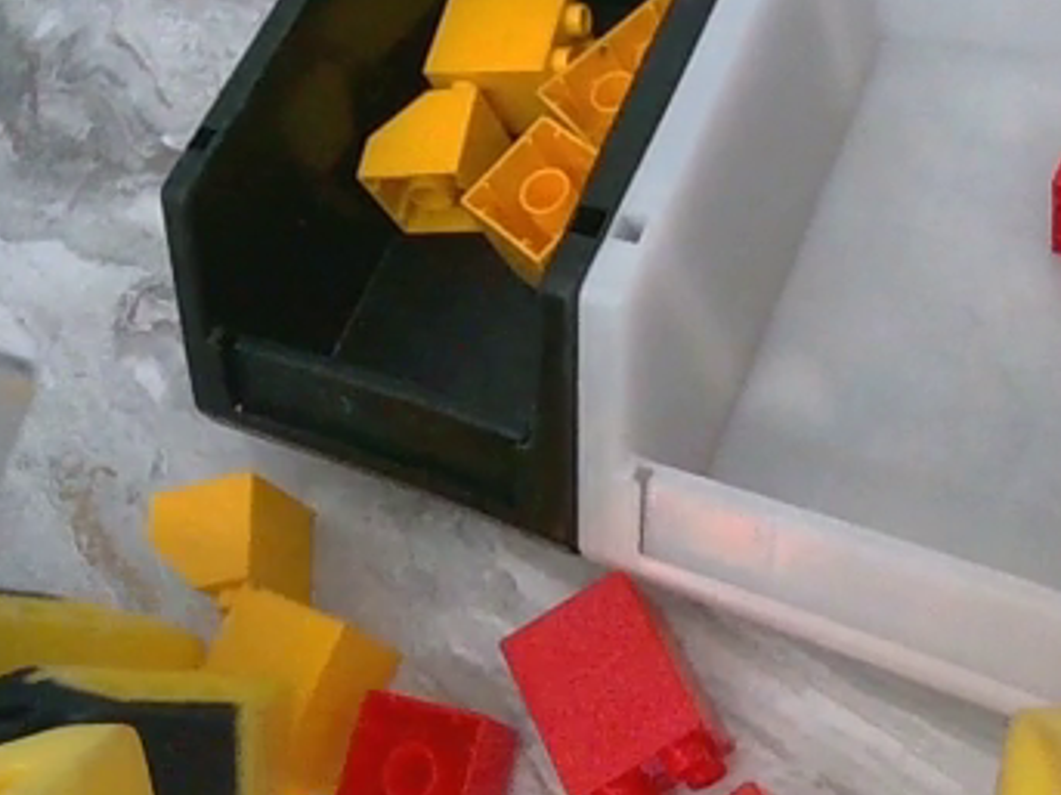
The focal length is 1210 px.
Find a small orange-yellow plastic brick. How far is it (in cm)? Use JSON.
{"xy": [230, 533], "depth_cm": 30.2}
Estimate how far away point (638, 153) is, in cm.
25.3
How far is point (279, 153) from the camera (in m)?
0.319
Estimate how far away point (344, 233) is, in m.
0.347
